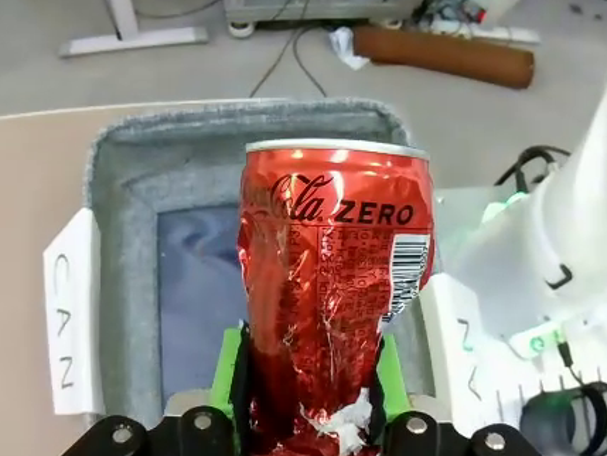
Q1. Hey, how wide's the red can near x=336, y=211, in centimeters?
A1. Approximately 4.5cm.

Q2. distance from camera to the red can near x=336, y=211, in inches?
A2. Approximately 4.5in.

